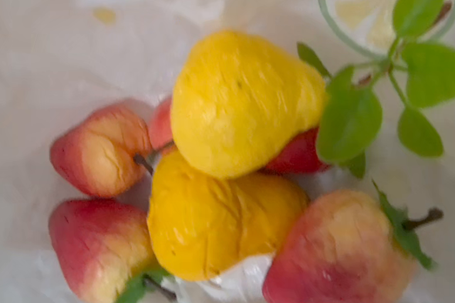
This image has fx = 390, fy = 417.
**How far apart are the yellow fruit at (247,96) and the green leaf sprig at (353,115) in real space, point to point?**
1.9 inches.

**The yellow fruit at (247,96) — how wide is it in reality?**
2.0 inches.

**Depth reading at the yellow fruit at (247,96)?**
5.9 inches.

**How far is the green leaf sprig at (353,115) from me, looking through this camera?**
6.5 inches.

